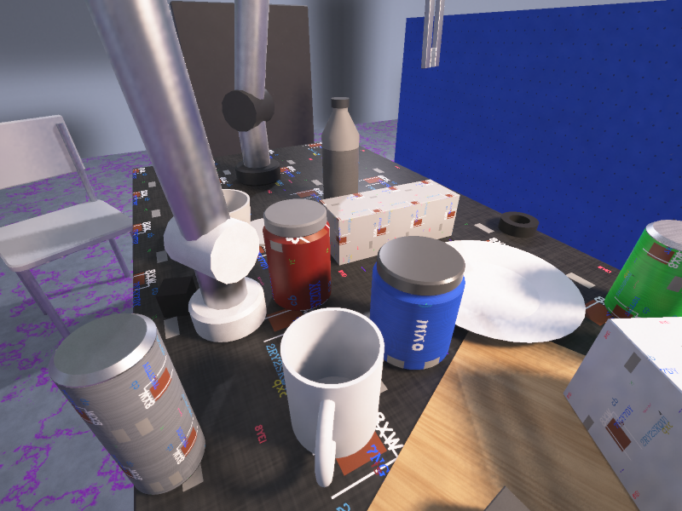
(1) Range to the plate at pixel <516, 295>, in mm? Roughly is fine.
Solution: 415 mm.
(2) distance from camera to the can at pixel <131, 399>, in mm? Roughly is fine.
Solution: 185 mm.
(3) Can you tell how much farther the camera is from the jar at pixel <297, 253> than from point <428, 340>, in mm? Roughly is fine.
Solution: 47 mm.
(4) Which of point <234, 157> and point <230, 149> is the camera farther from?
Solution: Point <230, 149>.
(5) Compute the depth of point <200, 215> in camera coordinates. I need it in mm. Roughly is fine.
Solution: 289 mm.
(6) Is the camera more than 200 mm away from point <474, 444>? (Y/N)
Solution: Y.
